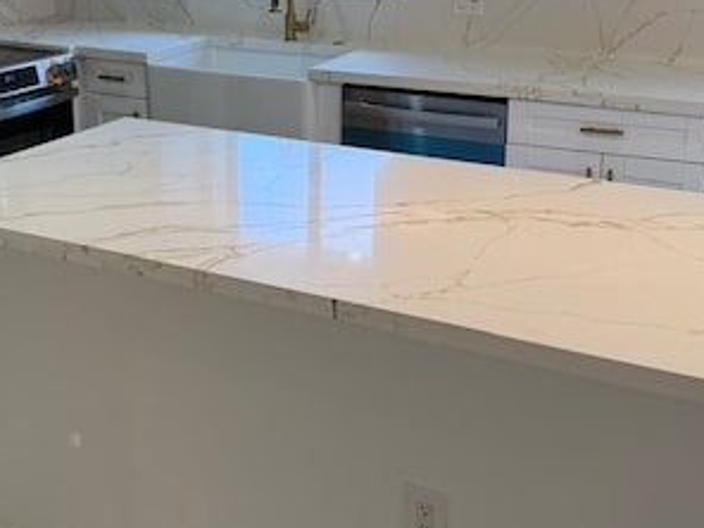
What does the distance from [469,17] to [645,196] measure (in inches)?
78.8

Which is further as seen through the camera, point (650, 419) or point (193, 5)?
point (193, 5)

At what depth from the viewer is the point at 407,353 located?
1998 millimetres

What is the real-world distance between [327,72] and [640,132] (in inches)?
41.8

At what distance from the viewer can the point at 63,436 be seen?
8.00ft

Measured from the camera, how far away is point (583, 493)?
1935mm

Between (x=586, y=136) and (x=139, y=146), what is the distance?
1581 mm

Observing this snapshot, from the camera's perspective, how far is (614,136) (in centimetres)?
336

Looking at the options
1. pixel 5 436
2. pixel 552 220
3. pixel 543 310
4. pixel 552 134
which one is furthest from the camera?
pixel 552 134

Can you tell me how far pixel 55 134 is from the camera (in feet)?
13.2

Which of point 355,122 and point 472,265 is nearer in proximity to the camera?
point 472,265

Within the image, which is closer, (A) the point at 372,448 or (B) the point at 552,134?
(A) the point at 372,448

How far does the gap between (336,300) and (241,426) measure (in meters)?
0.67

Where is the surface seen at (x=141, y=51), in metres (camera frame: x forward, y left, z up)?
(3.99, 0.81, 0.82)

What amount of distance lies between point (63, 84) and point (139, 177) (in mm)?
1964

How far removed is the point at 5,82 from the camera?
3.64 m

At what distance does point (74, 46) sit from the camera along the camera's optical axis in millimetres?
4096

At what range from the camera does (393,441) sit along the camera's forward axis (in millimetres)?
2068

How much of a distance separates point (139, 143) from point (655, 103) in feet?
5.40

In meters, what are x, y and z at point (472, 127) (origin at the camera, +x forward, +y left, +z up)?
(3.53, -0.40, 0.45)

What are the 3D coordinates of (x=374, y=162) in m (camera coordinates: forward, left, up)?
(2.35, -0.05, 0.23)

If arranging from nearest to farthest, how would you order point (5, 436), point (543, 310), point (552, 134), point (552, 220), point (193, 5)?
point (543, 310) < point (552, 220) < point (5, 436) < point (552, 134) < point (193, 5)

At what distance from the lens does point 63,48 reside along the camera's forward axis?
4.05m
